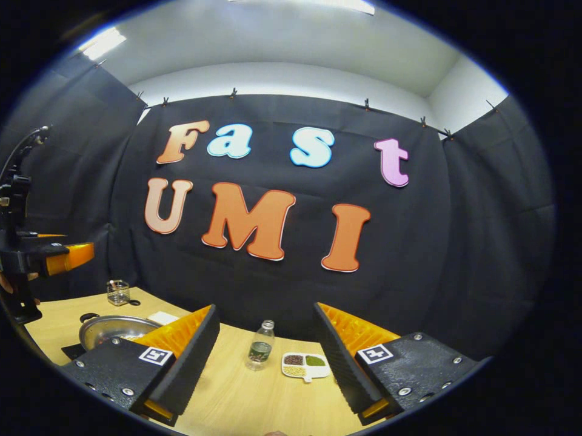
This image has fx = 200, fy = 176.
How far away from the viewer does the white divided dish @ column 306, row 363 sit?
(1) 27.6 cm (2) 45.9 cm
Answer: 2
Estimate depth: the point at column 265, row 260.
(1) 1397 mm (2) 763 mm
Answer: 2
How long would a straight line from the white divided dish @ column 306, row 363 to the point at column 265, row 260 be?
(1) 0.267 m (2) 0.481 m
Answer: 2
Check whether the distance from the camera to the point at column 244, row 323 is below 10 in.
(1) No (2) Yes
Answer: 1
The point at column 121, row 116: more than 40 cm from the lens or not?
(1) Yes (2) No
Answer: 1
